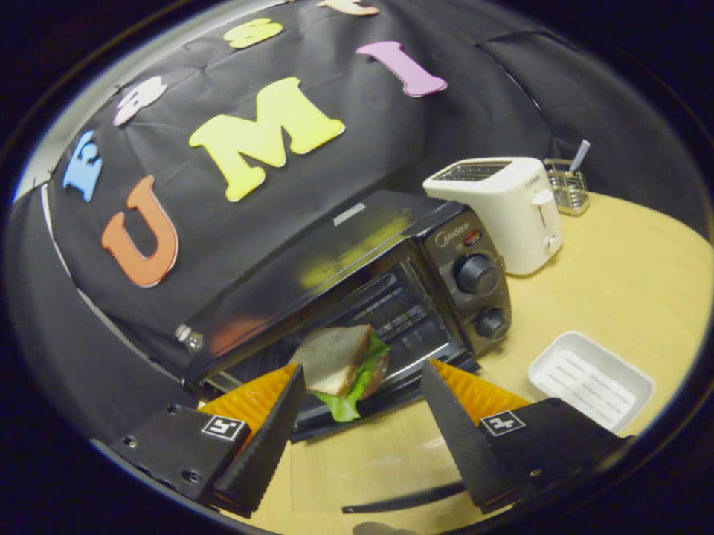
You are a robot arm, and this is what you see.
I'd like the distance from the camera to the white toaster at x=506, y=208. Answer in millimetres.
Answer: It's 236 millimetres away.
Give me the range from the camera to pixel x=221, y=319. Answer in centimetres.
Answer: Roughly 25.6 centimetres.
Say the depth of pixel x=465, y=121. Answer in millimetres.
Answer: I'd say 486 millimetres.
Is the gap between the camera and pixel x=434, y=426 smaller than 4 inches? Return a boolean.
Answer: False
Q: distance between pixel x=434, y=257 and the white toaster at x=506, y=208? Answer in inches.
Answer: I'd say 6.6 inches.
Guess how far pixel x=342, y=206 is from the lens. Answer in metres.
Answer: 0.532 metres.
